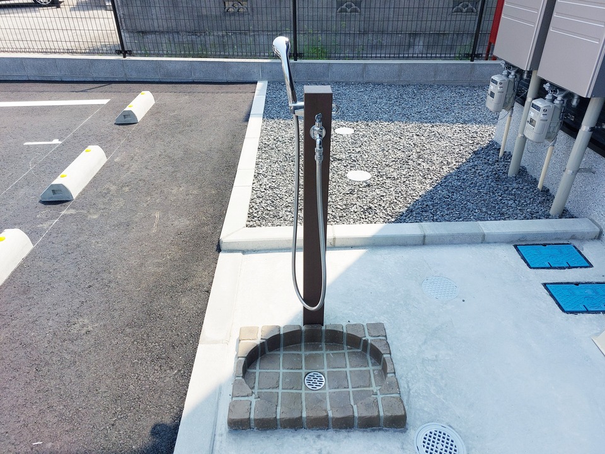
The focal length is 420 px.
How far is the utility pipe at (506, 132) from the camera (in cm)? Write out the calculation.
Opposite edges: (511, 107), (500, 157)
True size ≈ 36.5 cm
Apparent size = √((511 − 500)² + (157 − 107)²) = 51 px
Distance = focal length × true size ÷ apparent size = 420 × 36.5 ÷ 51 = 300.6 cm
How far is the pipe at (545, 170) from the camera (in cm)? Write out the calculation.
Opposite edges: (552, 143), (538, 190)
True size ≈ 29.7 cm
Apparent size = √((552 − 538)² + (190 − 143)²) = 49 px
Distance = focal length × true size ÷ apparent size = 420 × 29.7 ÷ 49 = 254.6 cm
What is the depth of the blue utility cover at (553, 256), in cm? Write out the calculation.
Opposite edges: (514, 245), (592, 266)
True size ≈ 40.7 cm
Apparent size = √((592 − 514)² + (266 − 245)²) = 81 px
Distance = focal length × true size ÷ apparent size = 420 × 40.7 ÷ 81 = 211.0 cm
